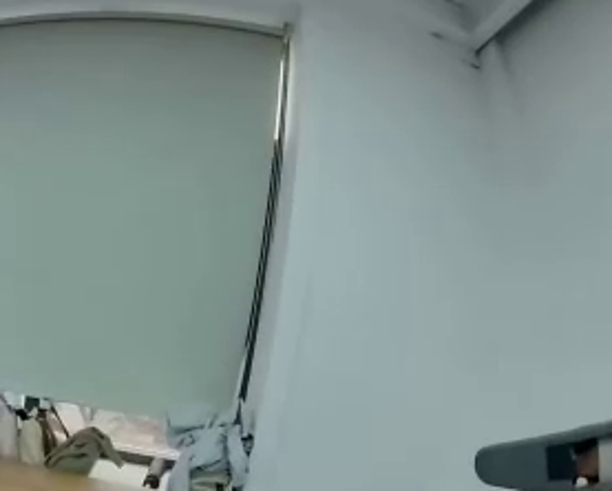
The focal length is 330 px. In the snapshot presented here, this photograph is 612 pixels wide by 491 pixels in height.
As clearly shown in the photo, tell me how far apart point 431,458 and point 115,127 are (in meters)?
1.980

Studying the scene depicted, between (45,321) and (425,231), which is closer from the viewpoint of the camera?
(45,321)

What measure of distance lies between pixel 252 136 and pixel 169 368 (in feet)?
3.619

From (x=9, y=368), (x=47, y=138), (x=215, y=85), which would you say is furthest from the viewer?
(x=215, y=85)

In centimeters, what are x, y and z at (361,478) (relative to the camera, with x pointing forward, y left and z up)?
(116.7, -28.4, -86.6)

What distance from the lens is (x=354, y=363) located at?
124.6 cm

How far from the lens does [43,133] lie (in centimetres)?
120.3

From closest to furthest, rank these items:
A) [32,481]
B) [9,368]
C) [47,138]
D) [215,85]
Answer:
1. [32,481]
2. [9,368]
3. [47,138]
4. [215,85]

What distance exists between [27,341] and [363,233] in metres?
1.423

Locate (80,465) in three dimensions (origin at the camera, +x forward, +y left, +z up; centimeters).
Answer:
(75.3, 69.1, -71.6)

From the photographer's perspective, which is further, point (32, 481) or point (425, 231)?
point (425, 231)

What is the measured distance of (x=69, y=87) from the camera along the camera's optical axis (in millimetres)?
1301

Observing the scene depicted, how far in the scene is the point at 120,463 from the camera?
0.932 m

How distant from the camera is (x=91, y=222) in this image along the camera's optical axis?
1.202m

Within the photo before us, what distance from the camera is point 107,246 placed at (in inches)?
47.47

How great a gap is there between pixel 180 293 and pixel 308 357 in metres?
0.569

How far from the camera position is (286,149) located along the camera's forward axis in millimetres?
1546

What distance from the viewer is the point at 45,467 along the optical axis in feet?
2.284

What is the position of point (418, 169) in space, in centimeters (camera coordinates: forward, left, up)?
(157.3, -48.9, 33.1)

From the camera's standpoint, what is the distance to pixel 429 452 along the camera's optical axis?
1317 mm

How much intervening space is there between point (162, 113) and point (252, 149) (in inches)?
17.16

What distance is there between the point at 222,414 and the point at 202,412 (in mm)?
75

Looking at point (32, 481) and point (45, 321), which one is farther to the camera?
point (45, 321)
